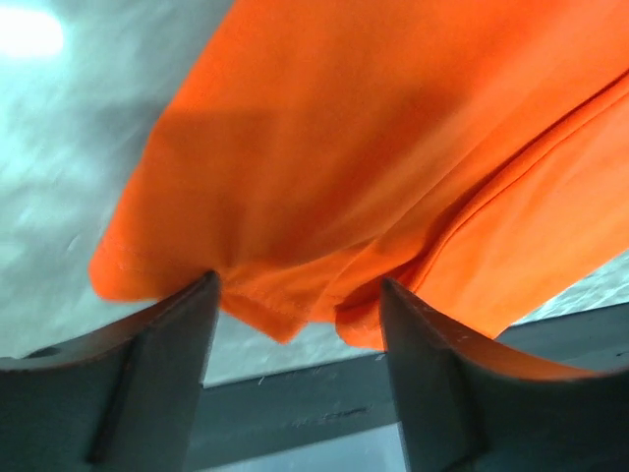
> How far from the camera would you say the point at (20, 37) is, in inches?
3.4
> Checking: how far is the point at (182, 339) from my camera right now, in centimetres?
10.9
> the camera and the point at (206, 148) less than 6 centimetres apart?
no
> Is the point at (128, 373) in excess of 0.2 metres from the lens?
no
